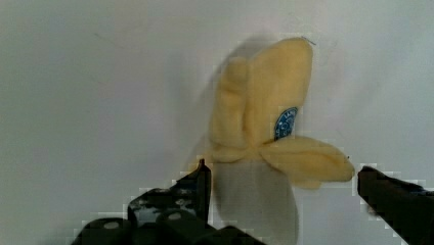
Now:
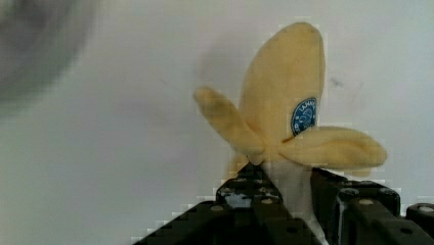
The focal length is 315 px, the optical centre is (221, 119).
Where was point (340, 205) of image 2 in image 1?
on the gripper
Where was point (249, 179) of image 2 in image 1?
on the gripper
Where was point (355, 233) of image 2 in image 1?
on the gripper
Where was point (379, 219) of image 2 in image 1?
on the gripper
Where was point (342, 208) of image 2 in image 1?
on the gripper
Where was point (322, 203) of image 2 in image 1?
on the gripper
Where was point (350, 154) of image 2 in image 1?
moved
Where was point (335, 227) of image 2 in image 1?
on the gripper
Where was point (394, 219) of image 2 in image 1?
on the gripper
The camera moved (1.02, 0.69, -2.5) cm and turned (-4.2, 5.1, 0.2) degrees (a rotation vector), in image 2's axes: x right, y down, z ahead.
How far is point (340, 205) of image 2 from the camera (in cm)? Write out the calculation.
In image 1: it moves with the camera, so can't triangulate
Depth by eye ≈ 12.6 cm
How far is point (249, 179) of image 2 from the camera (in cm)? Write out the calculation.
In image 1: it moves with the camera, so can't triangulate
Depth by eye ≈ 13.7 cm
